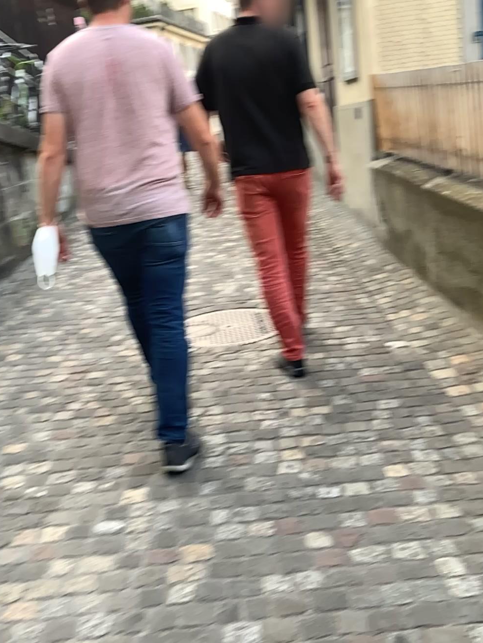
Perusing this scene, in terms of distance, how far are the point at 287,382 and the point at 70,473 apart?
1148 millimetres

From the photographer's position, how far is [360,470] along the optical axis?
2.85 meters

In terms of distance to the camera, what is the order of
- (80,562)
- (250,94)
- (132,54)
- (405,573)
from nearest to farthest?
(405,573) → (80,562) → (132,54) → (250,94)

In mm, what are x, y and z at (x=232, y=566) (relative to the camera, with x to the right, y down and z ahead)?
(-28, 739, 2358)

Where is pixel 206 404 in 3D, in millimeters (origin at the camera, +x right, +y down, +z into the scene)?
(-158, 373, 3538)

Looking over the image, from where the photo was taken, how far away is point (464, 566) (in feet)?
7.37

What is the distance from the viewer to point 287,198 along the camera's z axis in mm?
3695

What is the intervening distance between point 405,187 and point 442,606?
10.9ft

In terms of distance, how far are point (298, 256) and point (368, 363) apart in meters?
0.62

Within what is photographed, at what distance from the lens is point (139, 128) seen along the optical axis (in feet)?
9.20

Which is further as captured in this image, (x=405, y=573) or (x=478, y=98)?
(x=478, y=98)

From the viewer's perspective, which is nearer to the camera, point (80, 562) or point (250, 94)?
point (80, 562)

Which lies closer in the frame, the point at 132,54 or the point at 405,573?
the point at 405,573

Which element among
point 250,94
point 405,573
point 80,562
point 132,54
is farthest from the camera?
point 250,94

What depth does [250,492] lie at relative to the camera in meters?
2.77

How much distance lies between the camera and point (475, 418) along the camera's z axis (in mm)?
3147

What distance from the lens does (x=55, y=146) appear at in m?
2.91

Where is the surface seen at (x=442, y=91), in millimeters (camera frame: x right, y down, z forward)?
(1056, -1211, 4170)

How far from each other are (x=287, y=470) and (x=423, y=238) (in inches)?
88.8

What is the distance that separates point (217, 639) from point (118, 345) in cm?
259

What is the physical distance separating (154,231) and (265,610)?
4.60 feet

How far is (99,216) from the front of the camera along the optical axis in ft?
9.48

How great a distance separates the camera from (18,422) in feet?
11.7
